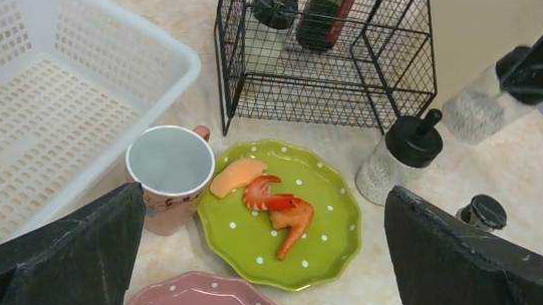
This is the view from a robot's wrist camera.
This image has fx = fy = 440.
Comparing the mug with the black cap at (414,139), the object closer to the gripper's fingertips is the mug.
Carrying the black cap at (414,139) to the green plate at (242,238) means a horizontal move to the left in the frame.
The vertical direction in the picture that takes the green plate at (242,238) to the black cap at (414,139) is up.
